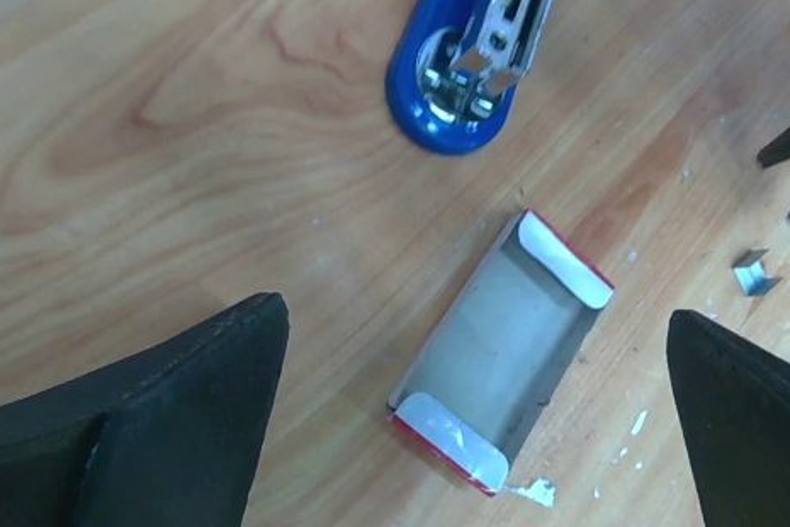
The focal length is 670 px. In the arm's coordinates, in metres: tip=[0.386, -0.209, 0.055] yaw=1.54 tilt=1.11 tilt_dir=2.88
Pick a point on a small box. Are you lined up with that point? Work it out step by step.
Small box: at (486, 373)
Where the gripper would land, going straight down: (415, 324)
Error right in the picture ≈ 0.022 m
Error up in the picture ≈ -0.013 m
Picture right, in the arm's axes = (cos(yaw), sin(yaw)) = (cos(1.54), sin(1.54)) = (0.031, 1.000)
Picture up, in the arm's axes = (-sin(yaw), cos(yaw)) = (-1.000, 0.031)
Move = error right * picture right + error up * picture up = 0.022 * (0.031, 1.000) + (-0.013) * (-1.000, 0.031) = (0.014, 0.022) m
New position = tip + move = (0.386, -0.209) + (0.014, 0.022) = (0.400, -0.187) m
Distance to move = sqrt(0.014^2 + 0.022^2) = 0.026 m
Lined up (within 0.02 m)? 0.026 >= 0.02, so no
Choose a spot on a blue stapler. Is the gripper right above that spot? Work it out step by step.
Blue stapler: at (468, 48)
Where the gripper would land, going straight down: (415, 324)
Error right in the picture ≈ 0.000 m
Error up in the picture ≈ 0.067 m
Picture right, in the arm's axes = (cos(yaw), sin(yaw)) = (cos(1.54), sin(1.54)) = (0.031, 1.000)
Picture up, in the arm's axes = (-sin(yaw), cos(yaw)) = (-1.000, 0.031)
Move = error right * picture right + error up * picture up = 0.000 * (0.031, 1.000) + 0.067 * (-1.000, 0.031) = (-0.067, 0.002) m
New position = tip + move = (0.386, -0.209) + (-0.067, 0.002) = (0.319, -0.207) m
Distance to move = sqrt((-0.067)^2 + 0.002^2) = 0.067 m
Lined up (within 0.02 m)? 0.067 >= 0.02, so no
